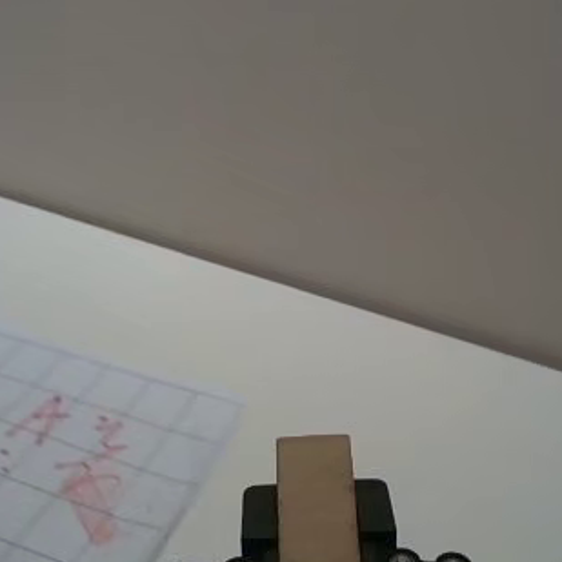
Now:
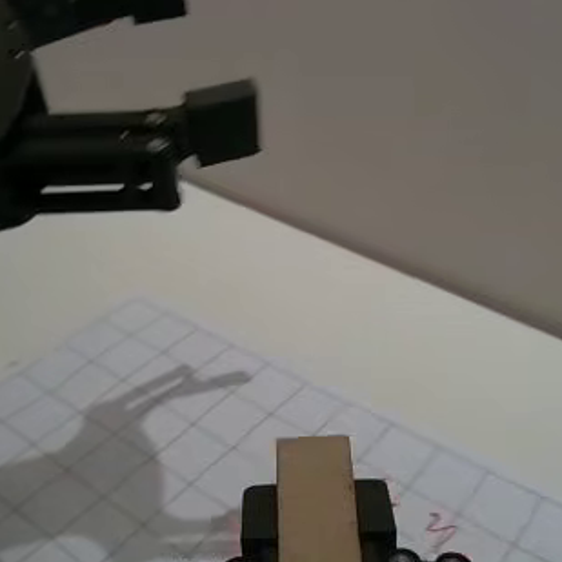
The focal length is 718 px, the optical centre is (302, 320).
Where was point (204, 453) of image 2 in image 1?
out of view
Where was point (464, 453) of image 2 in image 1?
[134, 367]
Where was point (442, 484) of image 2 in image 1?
[113, 391]
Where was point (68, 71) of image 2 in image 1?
out of view
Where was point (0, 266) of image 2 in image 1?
out of view
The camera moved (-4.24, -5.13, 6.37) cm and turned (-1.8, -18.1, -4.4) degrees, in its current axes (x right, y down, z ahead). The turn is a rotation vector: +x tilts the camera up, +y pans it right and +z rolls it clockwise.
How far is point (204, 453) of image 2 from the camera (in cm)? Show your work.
Same point in image 1: out of view, so can't triangulate
Depth by eye ≈ 33.4 cm
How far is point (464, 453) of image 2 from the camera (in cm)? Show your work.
Same point in image 1: (134, 367)
Lens distortion: small
Without the rotation = (134, 367) rotated by (1.8, 18.1, 4.4) degrees = (362, 339)
Disparity in y = 339 - 453 = -114 px
Pixels from centre = 339 - 320 = 19 px
Depth = (focal length · move down - pixels from centre · move ahead) / disparity = (718 · (-5.13) - 19 · 6.37) / (-114) = (-3683.34 - 121.03) / (-114) = -3804.37 / (-114) = 33.4 cm
